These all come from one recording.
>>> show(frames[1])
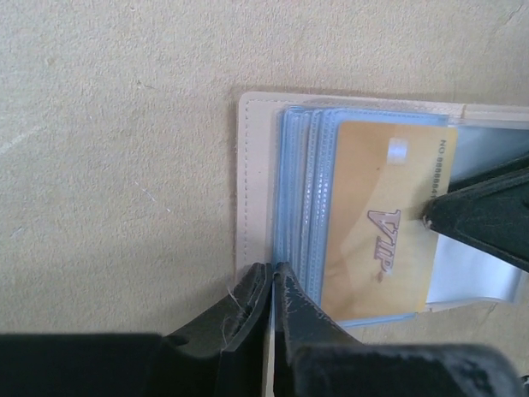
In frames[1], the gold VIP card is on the right.
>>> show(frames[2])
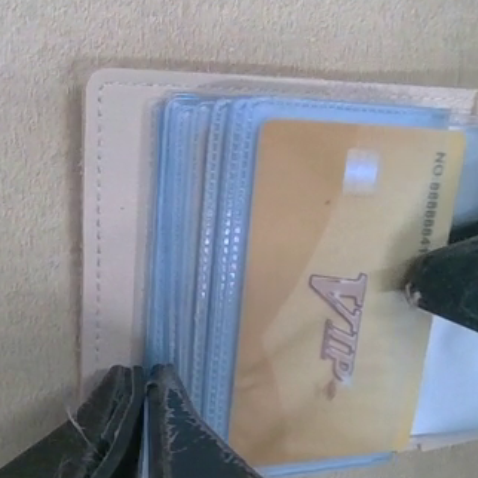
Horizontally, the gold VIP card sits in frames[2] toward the right.
